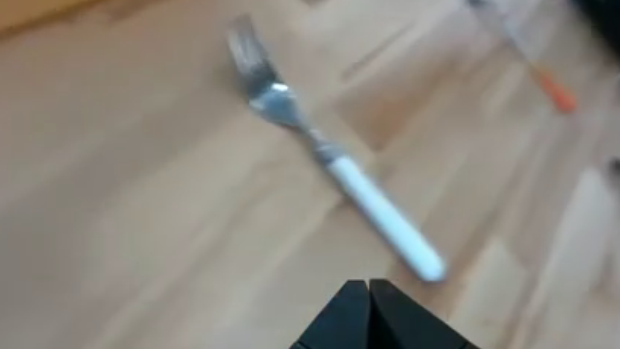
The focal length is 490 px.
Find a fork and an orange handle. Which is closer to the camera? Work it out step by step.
Fork: pixel (271, 97), depth ≈ 25.7 cm
Orange handle: pixel (561, 97), depth ≈ 41.9 cm
Comparison: 25.7 < 41.9
Closer: fork
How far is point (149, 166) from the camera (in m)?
0.213
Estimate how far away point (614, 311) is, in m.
0.348
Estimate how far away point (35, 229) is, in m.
0.182
